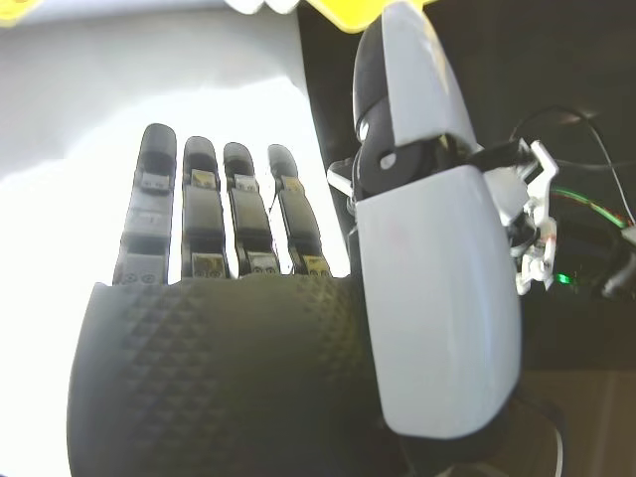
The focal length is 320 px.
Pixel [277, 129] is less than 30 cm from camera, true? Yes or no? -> No
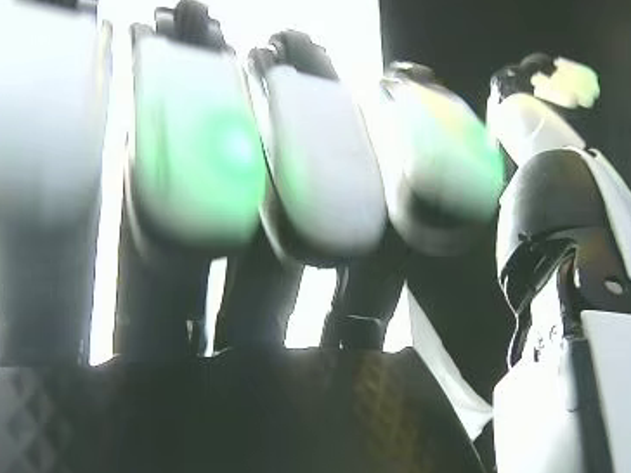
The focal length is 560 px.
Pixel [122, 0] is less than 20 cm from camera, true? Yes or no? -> No
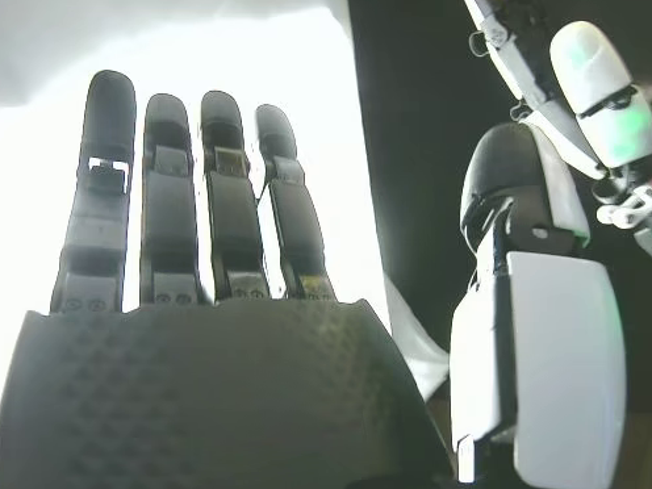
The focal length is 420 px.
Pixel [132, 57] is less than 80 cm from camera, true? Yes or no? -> Yes
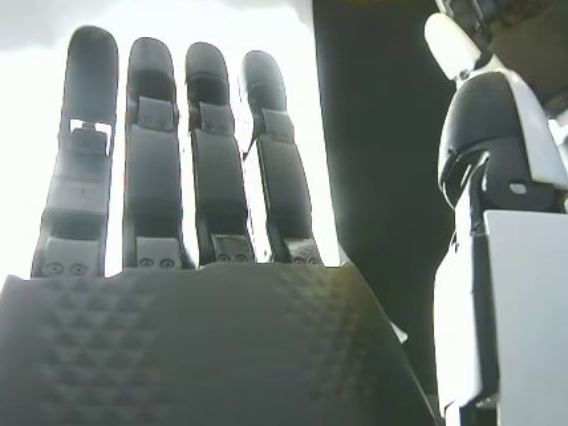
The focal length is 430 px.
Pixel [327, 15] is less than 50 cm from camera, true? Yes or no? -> No
